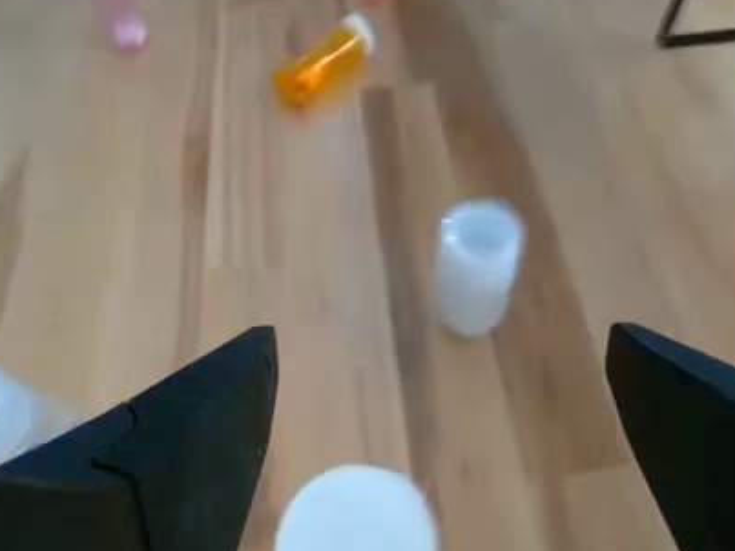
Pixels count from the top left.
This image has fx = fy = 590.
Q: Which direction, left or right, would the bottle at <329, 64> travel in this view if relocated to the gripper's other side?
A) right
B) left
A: A)
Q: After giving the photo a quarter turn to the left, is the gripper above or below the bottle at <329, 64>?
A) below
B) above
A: B)
